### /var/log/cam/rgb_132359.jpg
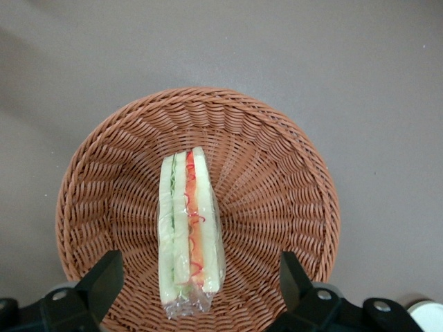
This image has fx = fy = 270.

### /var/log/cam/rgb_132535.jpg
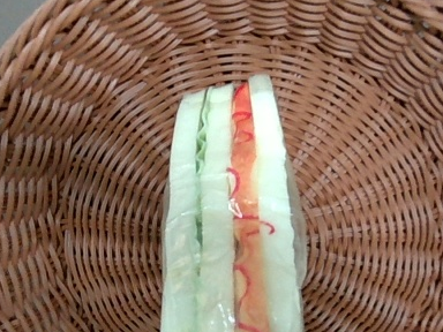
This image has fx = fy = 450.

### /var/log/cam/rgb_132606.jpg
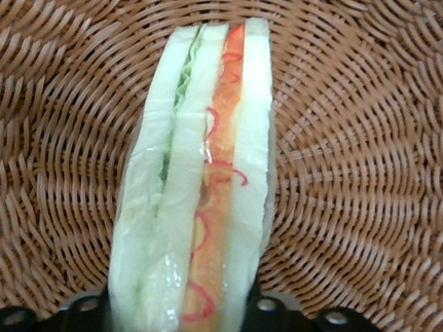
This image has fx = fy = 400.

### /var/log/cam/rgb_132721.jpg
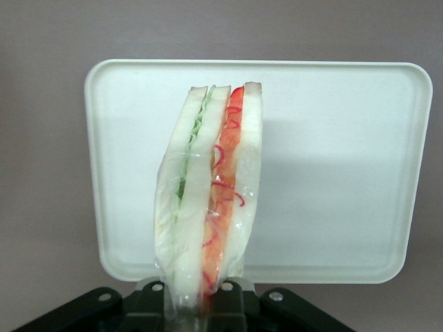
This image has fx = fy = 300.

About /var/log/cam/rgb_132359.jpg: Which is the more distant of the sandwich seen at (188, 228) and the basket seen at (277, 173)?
The basket.
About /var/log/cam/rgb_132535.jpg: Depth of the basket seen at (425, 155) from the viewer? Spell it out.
Twenty-four centimetres.
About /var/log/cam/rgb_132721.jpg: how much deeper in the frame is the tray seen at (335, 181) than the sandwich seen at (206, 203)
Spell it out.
Twenty-two centimetres.
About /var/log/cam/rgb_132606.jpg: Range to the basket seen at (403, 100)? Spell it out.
Twenty-one centimetres.
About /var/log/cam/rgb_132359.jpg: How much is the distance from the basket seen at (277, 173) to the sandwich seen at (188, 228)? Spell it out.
Thirteen centimetres.
